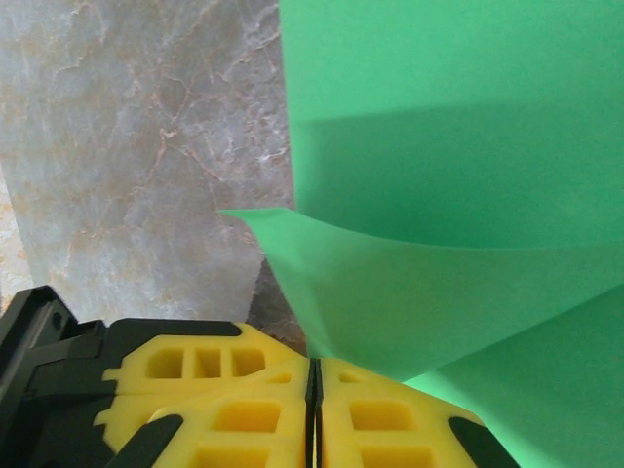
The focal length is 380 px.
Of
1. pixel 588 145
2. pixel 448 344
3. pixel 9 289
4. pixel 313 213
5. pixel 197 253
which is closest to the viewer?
pixel 588 145

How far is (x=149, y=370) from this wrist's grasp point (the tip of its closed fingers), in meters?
0.049

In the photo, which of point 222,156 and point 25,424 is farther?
point 222,156

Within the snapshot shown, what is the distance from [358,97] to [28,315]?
12.4cm

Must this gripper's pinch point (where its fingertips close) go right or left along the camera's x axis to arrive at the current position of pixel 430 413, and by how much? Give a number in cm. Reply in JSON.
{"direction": "right", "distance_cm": 1.9}

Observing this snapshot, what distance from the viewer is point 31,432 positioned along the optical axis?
0.303 ft

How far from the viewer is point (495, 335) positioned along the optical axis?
80 mm

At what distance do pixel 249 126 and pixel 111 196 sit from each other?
142 mm

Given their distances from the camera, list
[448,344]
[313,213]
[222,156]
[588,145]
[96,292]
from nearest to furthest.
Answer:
[588,145]
[448,344]
[313,213]
[222,156]
[96,292]

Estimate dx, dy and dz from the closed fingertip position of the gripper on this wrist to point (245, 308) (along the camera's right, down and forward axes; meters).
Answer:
(-0.028, -0.005, 0.056)

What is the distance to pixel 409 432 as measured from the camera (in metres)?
0.058

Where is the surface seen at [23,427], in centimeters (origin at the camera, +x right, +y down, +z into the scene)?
(-7.0, 4.7, 9.1)

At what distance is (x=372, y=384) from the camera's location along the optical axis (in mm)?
74

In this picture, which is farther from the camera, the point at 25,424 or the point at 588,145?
the point at 25,424

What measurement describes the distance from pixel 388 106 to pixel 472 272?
0.134 ft

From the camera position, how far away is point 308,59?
0.099m

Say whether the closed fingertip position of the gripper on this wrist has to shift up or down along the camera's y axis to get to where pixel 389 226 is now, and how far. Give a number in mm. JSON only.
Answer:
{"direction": "up", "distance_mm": 36}

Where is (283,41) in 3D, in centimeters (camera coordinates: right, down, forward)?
(-0.9, -5.1, 10.3)

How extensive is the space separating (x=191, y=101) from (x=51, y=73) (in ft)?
0.574

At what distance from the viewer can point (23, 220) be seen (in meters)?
0.447

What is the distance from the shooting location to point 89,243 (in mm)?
277

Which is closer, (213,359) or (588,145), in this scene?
(588,145)

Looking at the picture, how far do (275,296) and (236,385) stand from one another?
6.0cm

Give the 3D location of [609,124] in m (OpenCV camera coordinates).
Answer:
(0.047, -0.017, 0.060)

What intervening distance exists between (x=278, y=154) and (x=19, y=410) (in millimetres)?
93

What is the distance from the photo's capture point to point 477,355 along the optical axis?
0.085 meters

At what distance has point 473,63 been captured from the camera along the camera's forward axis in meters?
0.072
